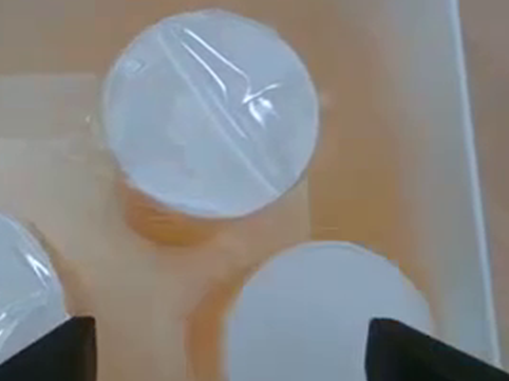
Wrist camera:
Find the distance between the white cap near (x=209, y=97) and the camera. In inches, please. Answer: 5 inches
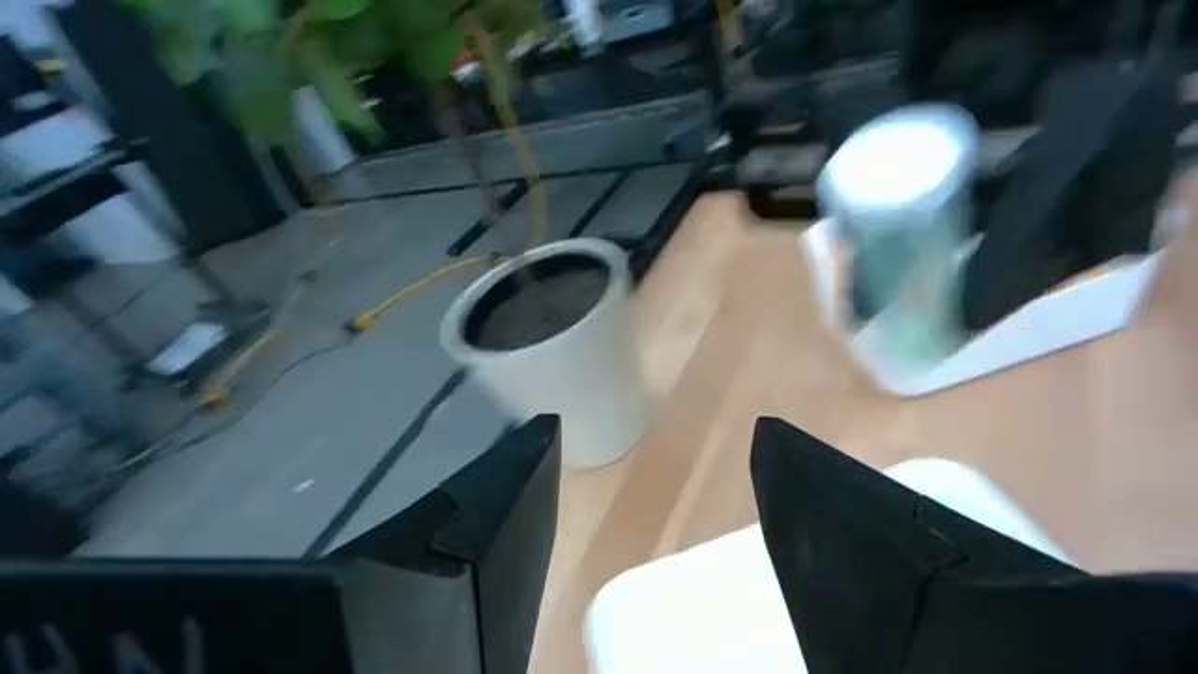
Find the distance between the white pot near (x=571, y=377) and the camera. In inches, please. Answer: 16 inches
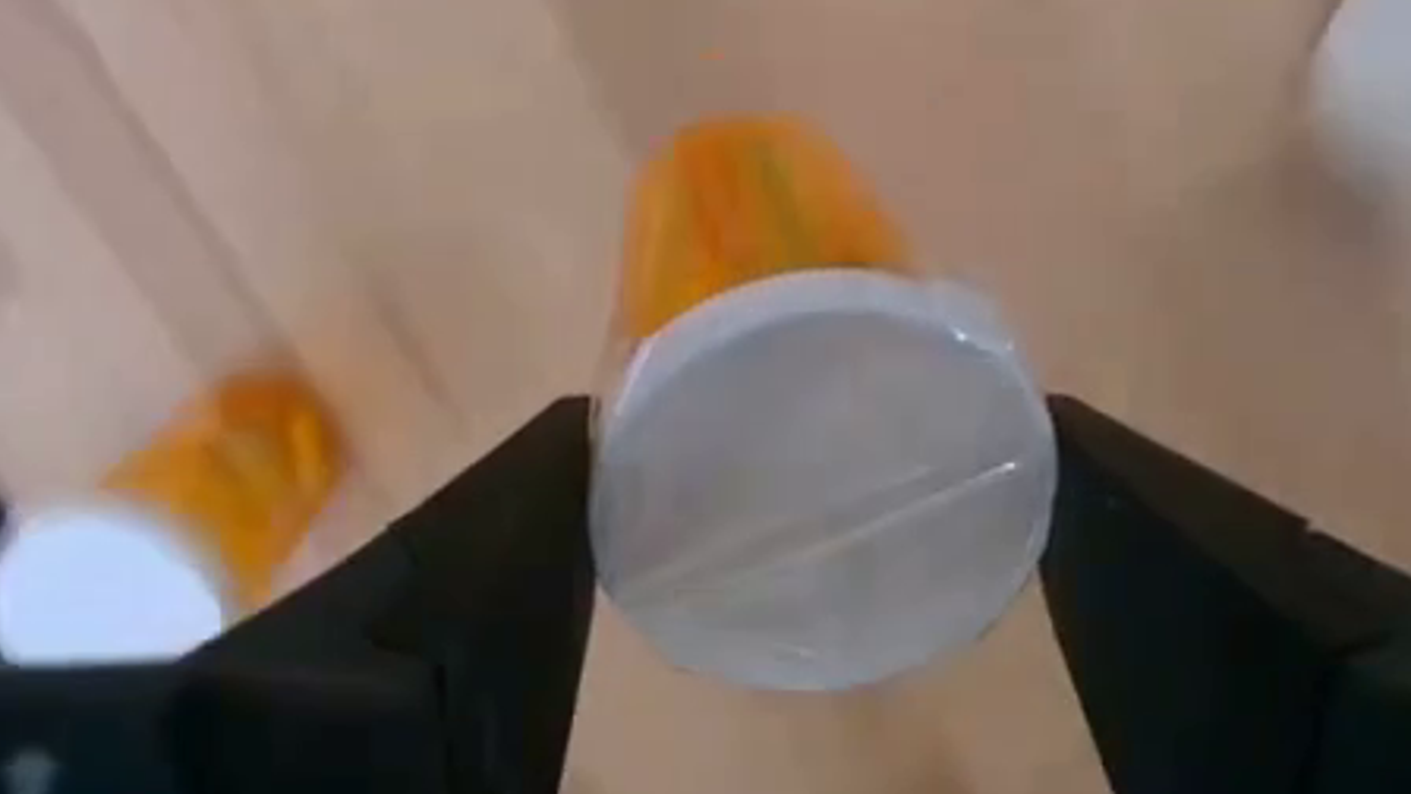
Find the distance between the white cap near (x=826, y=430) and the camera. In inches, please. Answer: 4 inches
